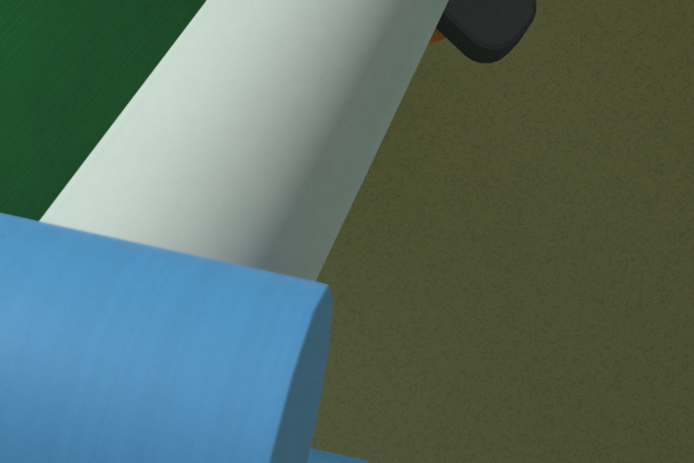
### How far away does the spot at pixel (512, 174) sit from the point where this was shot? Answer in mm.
805

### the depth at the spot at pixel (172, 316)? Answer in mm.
233

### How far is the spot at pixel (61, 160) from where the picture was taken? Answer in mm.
719

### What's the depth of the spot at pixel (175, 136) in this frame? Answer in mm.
285

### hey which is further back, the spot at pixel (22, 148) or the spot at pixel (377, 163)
spot at pixel (377, 163)

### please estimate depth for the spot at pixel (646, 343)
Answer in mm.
765

